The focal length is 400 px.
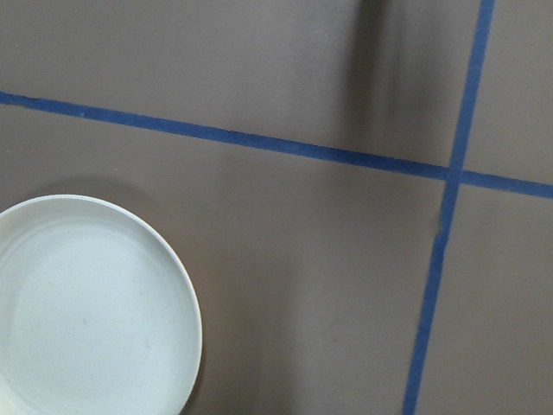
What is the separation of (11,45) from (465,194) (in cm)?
37.3

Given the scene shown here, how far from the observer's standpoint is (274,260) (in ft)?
1.008

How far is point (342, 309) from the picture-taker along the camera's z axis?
304 mm

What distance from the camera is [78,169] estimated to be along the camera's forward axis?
0.318 metres

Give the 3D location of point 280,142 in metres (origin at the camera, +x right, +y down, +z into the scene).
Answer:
(0.002, -0.049, 0.304)

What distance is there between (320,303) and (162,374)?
13.2 cm

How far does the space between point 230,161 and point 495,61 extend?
0.208 m

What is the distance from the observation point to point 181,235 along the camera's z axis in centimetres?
31.3

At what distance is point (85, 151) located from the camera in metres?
0.317

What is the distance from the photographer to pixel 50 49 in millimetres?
317

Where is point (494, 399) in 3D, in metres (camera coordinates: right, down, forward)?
(0.162, 0.144, 0.296)

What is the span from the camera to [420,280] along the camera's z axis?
0.979 feet

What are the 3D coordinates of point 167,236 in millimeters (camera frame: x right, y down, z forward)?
(-87, 24, 314)

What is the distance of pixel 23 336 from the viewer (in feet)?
1.047

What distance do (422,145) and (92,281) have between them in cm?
27.5

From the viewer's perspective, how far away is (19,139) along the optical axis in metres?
0.321

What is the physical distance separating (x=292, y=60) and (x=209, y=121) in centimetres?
7.8

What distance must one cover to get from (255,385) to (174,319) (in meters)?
0.082
